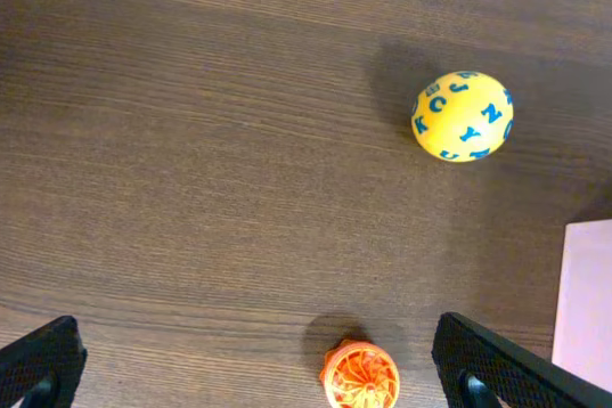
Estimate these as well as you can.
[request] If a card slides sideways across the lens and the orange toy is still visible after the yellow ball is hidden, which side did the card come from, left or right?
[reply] right
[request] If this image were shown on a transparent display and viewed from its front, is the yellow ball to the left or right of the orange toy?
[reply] right
